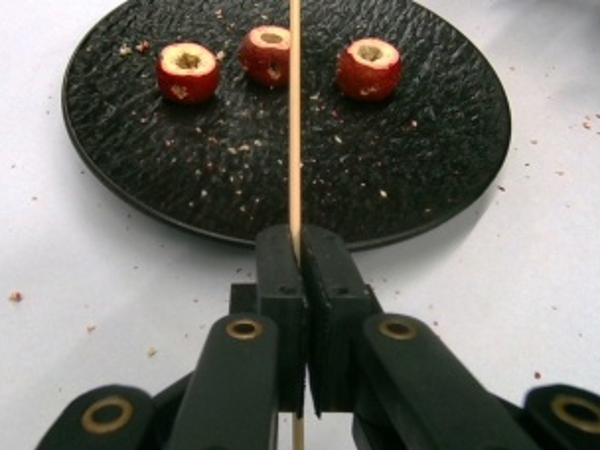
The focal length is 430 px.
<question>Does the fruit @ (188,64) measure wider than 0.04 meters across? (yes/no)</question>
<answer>No</answer>
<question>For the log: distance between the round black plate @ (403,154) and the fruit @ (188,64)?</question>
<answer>0.111 meters</answer>
